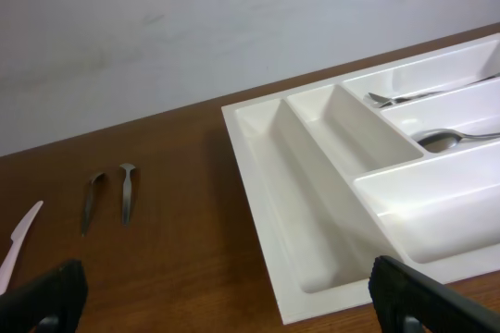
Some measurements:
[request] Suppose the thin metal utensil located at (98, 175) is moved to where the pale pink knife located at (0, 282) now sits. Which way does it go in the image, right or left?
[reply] left
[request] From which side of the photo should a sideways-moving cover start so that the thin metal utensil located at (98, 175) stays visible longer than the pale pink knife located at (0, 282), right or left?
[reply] left
